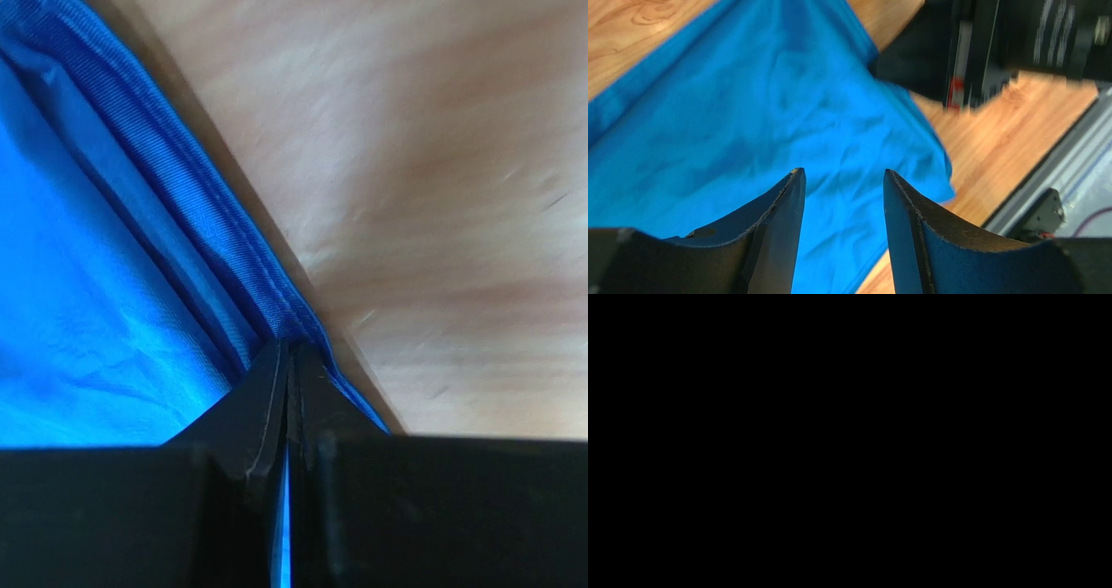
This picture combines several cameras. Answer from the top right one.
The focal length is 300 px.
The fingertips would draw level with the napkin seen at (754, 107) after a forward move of 3 inches.
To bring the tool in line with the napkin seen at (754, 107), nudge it left.
